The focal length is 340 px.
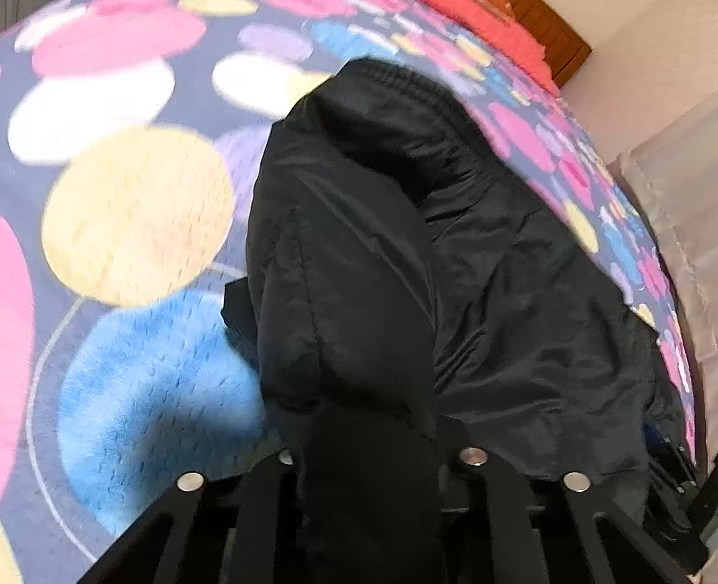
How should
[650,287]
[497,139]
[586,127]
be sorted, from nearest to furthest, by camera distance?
[497,139] < [650,287] < [586,127]

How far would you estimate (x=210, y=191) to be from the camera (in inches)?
6.12

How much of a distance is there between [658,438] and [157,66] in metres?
0.534

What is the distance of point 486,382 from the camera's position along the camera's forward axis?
6.28 inches

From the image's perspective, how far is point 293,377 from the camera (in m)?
0.091

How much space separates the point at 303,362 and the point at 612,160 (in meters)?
1.466

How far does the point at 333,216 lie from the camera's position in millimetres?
123

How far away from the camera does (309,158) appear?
0.140 meters

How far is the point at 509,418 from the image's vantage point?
0.526ft

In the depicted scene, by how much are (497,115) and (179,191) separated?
505 mm

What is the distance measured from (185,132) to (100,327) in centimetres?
12.0

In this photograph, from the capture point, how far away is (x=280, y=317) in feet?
0.325

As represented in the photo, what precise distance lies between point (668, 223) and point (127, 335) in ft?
4.040

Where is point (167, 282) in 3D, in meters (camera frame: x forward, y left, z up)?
(0.128, 0.082, 0.005)

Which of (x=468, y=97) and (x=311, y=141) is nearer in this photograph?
(x=311, y=141)

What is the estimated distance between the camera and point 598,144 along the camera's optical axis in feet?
3.540

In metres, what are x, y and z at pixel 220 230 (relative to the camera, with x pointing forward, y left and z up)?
(0.150, 0.067, 0.030)

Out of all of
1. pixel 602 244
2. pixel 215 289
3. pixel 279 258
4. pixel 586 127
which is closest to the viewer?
pixel 279 258

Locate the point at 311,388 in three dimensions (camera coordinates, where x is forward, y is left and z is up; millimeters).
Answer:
(90, 13, -26)

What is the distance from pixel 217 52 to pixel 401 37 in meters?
0.386

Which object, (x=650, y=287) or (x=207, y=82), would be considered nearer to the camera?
(x=207, y=82)

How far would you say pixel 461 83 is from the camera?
1.505 feet

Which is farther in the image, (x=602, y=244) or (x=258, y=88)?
(x=602, y=244)
